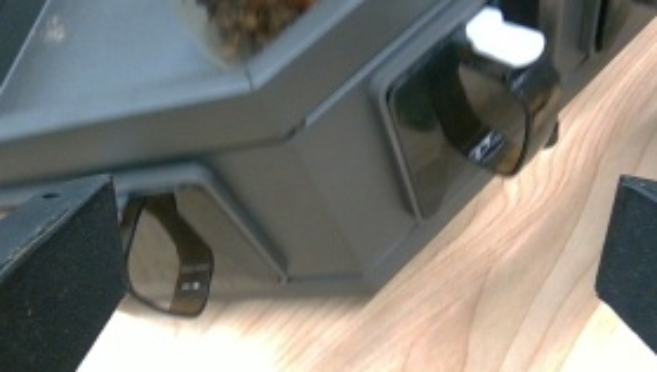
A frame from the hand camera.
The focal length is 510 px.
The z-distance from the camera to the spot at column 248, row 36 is 14.1 centimetres.
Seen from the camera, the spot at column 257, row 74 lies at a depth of 12.3 centimetres.
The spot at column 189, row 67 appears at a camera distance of 17.0 centimetres.
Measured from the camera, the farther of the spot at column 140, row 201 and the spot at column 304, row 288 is the spot at column 304, row 288.
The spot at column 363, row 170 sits 16.6 centimetres from the camera.
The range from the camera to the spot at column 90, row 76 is 18.4 centimetres.
